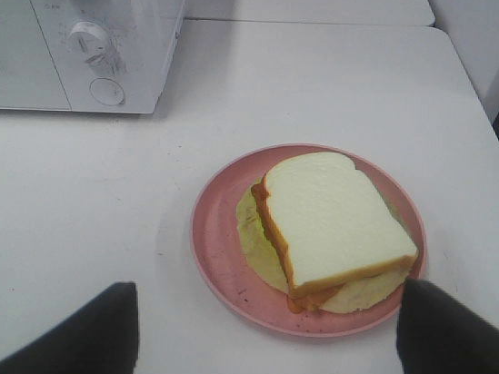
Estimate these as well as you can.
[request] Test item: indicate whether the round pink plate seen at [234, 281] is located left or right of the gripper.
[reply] Left.
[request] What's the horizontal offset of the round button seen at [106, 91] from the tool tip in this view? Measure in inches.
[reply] Left by 6.5 inches.
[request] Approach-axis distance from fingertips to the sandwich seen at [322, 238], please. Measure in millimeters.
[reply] 229 millimeters.
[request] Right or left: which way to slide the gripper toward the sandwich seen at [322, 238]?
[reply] Right.
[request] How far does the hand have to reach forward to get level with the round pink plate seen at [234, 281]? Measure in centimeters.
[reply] 23.9 centimeters.
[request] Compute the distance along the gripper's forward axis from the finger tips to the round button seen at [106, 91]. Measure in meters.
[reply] 0.402 meters.
